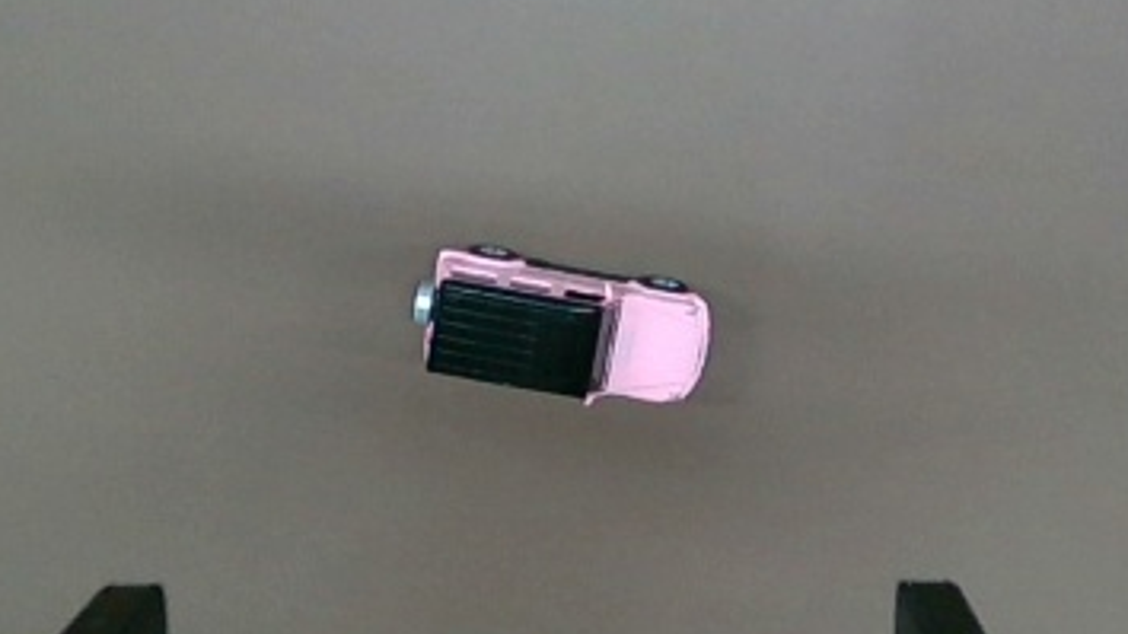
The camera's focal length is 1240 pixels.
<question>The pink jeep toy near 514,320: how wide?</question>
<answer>The width across the pink jeep toy near 514,320 works out to 2.1 inches.</answer>
